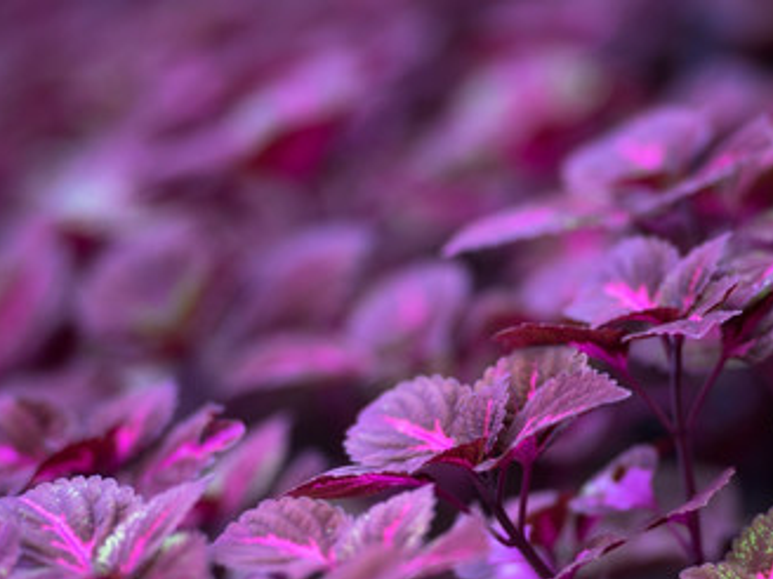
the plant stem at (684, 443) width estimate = 5 millimetres.
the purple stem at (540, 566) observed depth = 437 millimetres.
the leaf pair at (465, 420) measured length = 98 millimetres.
